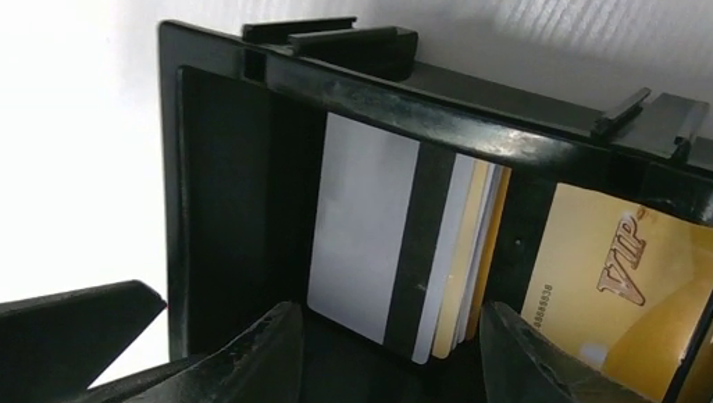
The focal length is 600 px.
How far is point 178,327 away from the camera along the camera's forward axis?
20.2 centimetres

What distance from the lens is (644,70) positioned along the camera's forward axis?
17.1 centimetres

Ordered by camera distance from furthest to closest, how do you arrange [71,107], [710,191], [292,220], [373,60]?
[71,107], [292,220], [373,60], [710,191]

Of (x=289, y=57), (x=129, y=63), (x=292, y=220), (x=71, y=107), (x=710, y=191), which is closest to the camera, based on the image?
(x=710, y=191)

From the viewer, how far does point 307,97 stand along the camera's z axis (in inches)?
5.67

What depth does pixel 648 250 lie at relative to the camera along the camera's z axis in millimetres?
181

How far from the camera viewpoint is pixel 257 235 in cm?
20.6

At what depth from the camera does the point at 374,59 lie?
0.19 metres

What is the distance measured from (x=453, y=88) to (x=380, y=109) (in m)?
0.06

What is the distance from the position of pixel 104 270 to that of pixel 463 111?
30.0 cm

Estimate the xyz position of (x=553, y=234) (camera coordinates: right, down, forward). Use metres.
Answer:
(0.066, 0.011, 0.197)

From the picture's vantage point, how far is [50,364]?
0.611ft

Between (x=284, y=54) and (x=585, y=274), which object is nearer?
(x=284, y=54)

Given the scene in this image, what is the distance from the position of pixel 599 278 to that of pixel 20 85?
1.066 feet

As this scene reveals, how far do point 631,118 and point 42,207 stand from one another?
1.170ft

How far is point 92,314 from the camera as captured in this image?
0.624 ft

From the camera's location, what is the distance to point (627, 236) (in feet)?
0.60

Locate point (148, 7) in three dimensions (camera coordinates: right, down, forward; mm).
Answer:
(-91, -85, 278)

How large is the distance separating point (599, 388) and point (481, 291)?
0.12m

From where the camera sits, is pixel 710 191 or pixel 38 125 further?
pixel 38 125

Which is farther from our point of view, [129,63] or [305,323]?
[129,63]

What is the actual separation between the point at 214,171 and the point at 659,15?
0.444 feet

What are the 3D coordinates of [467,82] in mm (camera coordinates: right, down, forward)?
(36, -38, 193)
